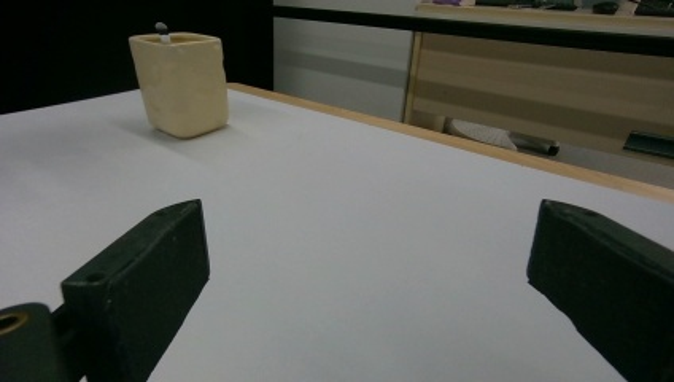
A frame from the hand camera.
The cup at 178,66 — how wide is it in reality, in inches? 3.9in.
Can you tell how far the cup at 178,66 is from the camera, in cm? 37.4cm.
